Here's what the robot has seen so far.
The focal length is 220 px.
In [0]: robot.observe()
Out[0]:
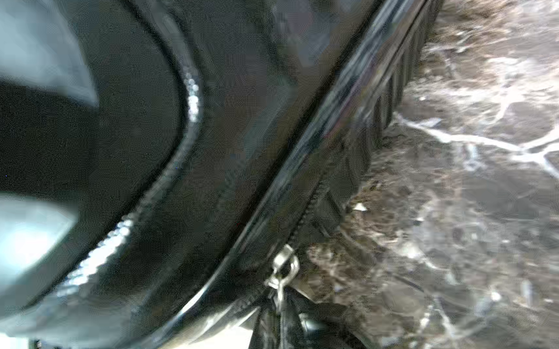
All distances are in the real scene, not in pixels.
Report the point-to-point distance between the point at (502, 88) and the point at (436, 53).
It comes to 2.4 inches.

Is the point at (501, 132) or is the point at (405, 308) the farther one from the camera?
That's the point at (501, 132).

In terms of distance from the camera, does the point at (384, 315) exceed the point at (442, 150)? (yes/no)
no

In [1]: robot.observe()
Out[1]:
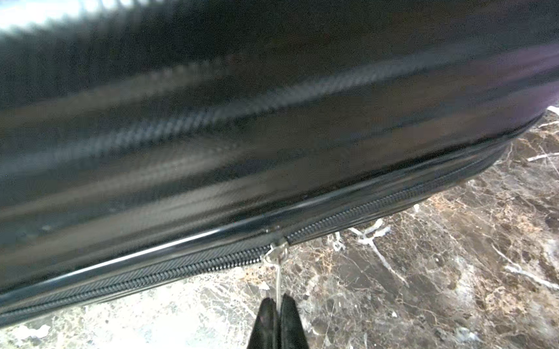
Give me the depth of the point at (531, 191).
Around 9.0 inches.

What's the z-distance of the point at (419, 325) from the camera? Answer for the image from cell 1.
Roughly 7.1 inches.

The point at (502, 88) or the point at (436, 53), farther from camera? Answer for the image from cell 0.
That's the point at (436, 53).

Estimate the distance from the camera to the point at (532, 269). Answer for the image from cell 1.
Its depth is about 7.8 inches.

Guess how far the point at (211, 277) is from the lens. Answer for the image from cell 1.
About 7.7 inches from the camera.

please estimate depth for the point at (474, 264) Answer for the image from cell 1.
Close to 7.9 inches.

